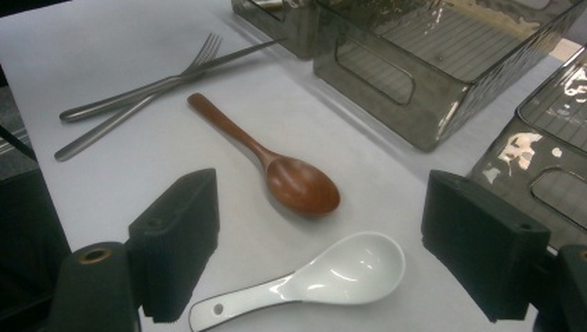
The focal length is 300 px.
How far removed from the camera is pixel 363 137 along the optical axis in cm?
27.1

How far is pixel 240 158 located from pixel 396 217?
134 mm

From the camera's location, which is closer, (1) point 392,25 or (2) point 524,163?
(2) point 524,163

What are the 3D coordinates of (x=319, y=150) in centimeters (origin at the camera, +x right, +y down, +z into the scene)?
(2.3, -1.4, 26.2)

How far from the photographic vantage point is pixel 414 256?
0.207 meters

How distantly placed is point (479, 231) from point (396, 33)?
35.3cm

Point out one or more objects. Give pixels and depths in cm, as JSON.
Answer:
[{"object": "white ceramic spoon", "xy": [312, 281], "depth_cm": 18.6}, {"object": "brown wooden spoon", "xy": [277, 169], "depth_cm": 22.9}]

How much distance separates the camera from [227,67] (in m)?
0.330

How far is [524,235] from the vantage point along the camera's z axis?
0.211 feet

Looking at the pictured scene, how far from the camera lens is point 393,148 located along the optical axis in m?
0.263

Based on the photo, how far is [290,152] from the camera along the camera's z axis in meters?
0.260

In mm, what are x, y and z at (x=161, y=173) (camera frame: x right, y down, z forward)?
(-108, 6, 247)

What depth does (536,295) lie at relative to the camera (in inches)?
2.57

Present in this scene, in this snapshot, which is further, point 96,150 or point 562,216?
point 96,150

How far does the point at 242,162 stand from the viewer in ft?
0.832

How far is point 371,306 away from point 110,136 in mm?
257

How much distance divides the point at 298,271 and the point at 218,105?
181mm

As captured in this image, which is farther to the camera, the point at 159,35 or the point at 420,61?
the point at 159,35
